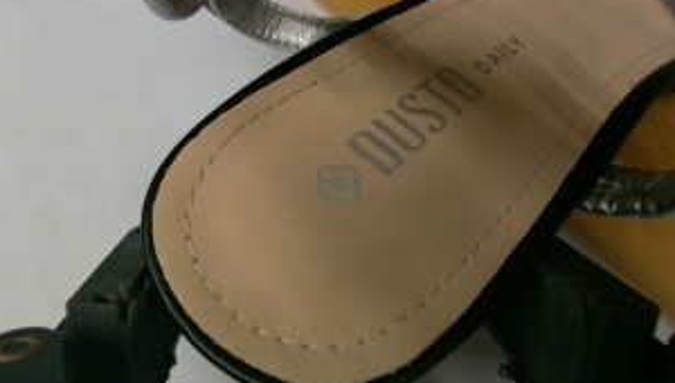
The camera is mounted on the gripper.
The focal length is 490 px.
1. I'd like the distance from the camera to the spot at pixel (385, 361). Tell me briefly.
The spot at pixel (385, 361) appears at a camera distance of 6.3 centimetres.
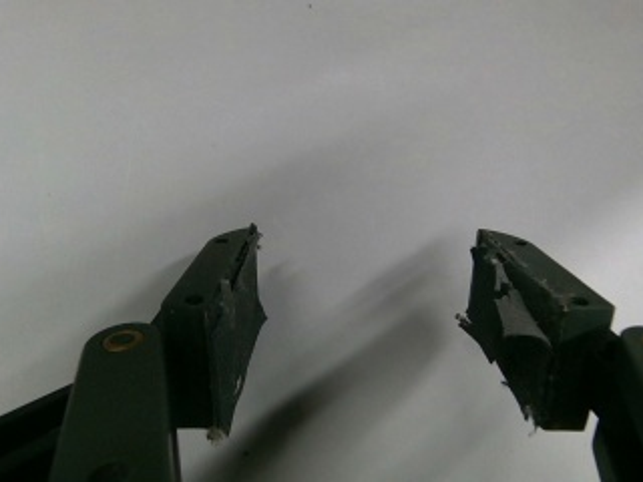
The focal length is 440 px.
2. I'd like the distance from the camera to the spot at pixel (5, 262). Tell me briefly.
The spot at pixel (5, 262) appears at a camera distance of 10.8 centimetres.
